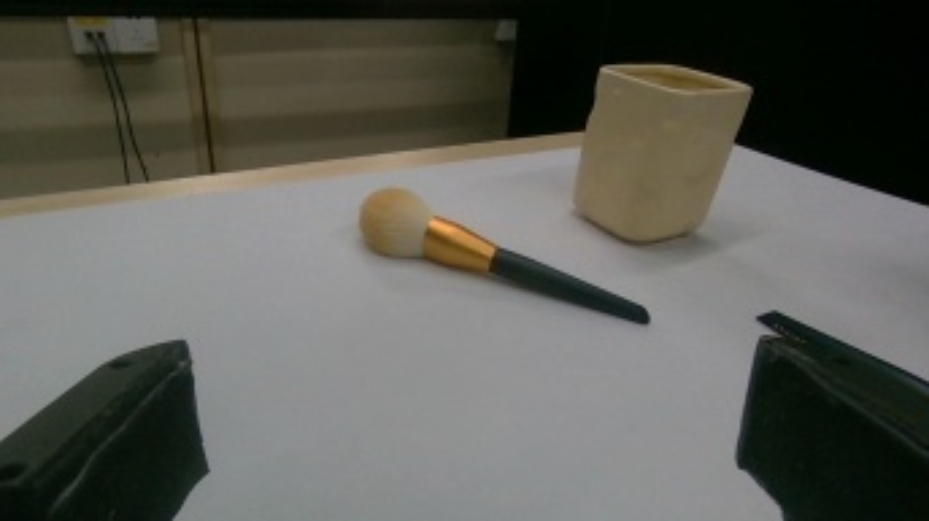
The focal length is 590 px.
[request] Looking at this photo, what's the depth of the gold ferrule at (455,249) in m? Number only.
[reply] 0.368
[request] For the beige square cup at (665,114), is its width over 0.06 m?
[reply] Yes
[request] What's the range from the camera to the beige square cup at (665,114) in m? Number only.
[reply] 0.373
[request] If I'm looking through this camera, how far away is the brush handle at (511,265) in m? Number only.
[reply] 0.358
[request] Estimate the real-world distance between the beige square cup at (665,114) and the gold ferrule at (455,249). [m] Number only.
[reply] 0.161
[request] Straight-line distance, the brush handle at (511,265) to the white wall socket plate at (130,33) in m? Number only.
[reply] 1.272
